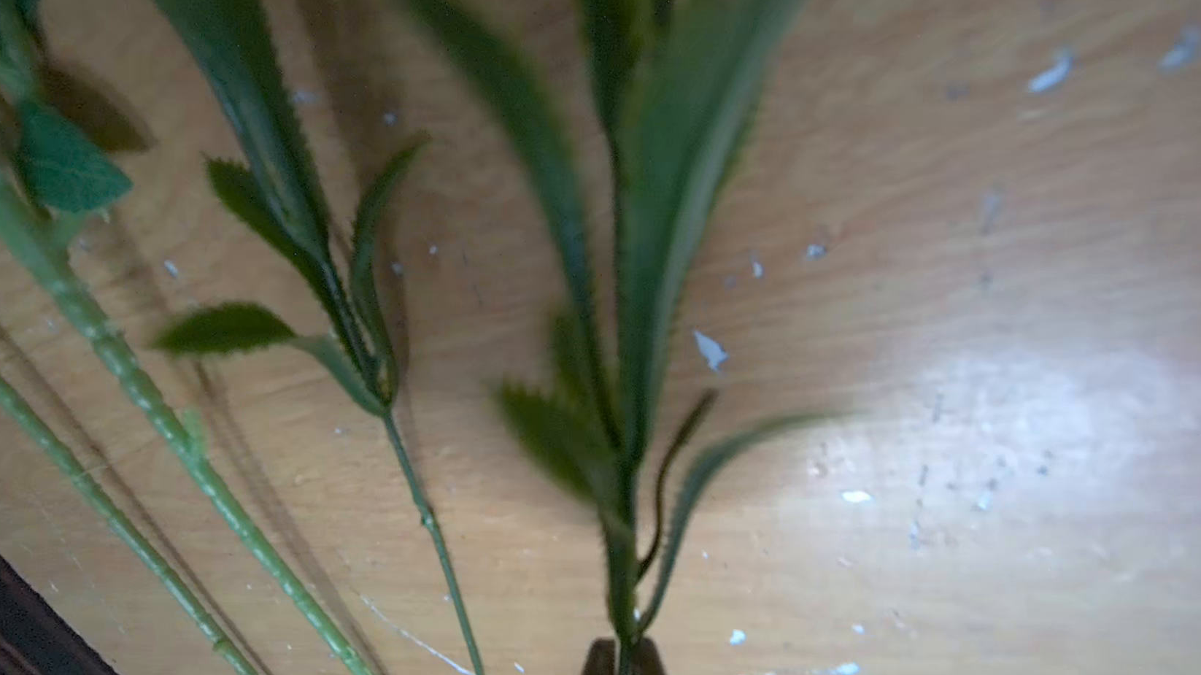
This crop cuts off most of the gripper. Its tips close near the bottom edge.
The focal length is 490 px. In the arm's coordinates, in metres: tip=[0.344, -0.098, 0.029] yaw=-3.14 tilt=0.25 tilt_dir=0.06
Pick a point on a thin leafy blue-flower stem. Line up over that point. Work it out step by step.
Thin leafy blue-flower stem: pixel (619, 578)
Where the gripper would land: (634, 578)
Gap right in the image ≈ -0.004 m
Gap up in the image ≈ -0.001 m
Image right, in the arm's axes = (cos(yaw), sin(yaw)) = (cos(-3.14), sin(-3.14)) = (-1.000, -0.002)
Image up, in the arm's axes = (-sin(yaw), cos(yaw)) = (0.002, -1.000)
Move = gap right × image right + gap up × image up = -0.004 × (-1.000, -0.002) + (-0.001) × (0.002, -1.000) = (0.004, 0.001) m
New position = tip + move = (0.344, -0.098) + (0.004, 0.001) = (0.348, -0.097) m
Length of the move = √(0.004² + 0.001²) = 0.004 m
Lined up before moving (within 0.02 m)? 0.004 < 0.02, so yes
